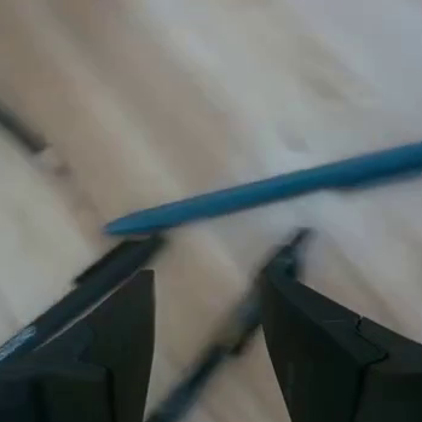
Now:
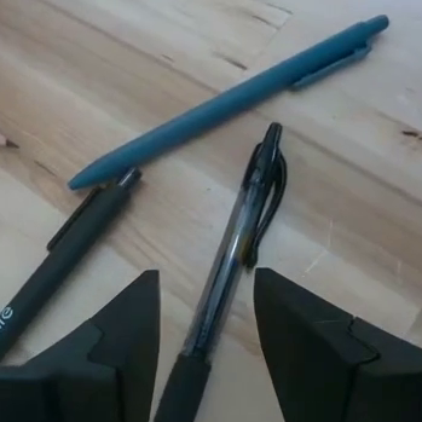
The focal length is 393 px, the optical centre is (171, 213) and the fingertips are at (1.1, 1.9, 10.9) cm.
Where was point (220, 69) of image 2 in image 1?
[275, 145]
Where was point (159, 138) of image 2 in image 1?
[192, 208]
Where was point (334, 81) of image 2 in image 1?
[380, 192]
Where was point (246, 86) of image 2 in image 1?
[289, 178]
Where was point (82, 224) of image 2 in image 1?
[107, 270]
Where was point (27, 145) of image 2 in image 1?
[78, 174]
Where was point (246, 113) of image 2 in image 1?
[282, 200]
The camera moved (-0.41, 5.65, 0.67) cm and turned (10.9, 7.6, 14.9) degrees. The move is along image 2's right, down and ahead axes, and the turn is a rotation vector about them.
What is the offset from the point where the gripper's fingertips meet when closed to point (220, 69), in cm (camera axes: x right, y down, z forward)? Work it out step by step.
Same point in image 1: (275, 145)
Lens distortion: small
Without the rotation = (275, 145) rotated by (-10.9, -7.6, -14.9) degrees = (209, 204)
Parallax in y = 204 − 69 = 135 px
Pixels from centre = 204 − 213 = -9 px
Depth = (focal length × move down − pixels from centre × move ahead) / parallax = (393 × 5.65 − (-9) × 0.67) / 135 = (2220.45 − (-6.03)) / 135 = 2226.48 / 135 = 16.5 cm
Right of the camera = (x − centre x) × depth / focal length = (220 − 171) × 16.5 / 393 = 2.1 cm
Down from the camera = (y − centre y) × depth / focal length = (69 − 213) × 16.5 / 393 = -6.0 cm
Offset = (right, down, depth) − fingertips = (2.1, -6.0, 16.5) − (1.1, 1.9, 10.9) = (1.0, -7.9, 5.6) cm
Between the fingers? no
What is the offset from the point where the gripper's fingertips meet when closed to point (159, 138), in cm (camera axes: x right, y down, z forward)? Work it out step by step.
Same point in image 1: (192, 208)
Lens distortion: small
Without the rotation = (192, 208) rotated by (-10.9, -7.6, -14.9) degrees = (148, 284)
Parallax in y = 284 − 138 = 146 px
Pixels from centre = 284 − 213 = 71 px
Depth = (focal length × move down − pixels from centre × move ahead) / parallax = (393 × 5.65 − 71 × 0.67) / 146 = (2220.45 − 47.57) / 146 = 2172.88 / 146 = 14.9 cm
Right of the camera = (x − centre x) × depth / focal length = (159 − 171) × 14.9 / 393 = -0.5 cm
Down from the camera = (y − centre y) × depth / focal length = (138 − 213) × 14.9 / 393 = -2.8 cm
Offset = (right, down, depth) − fingertips = (-0.5, -2.8, 14.9) − (1.1, 1.9, 10.9) = (-1.6, -4.7, 4.0) cm
Between the fingers? no
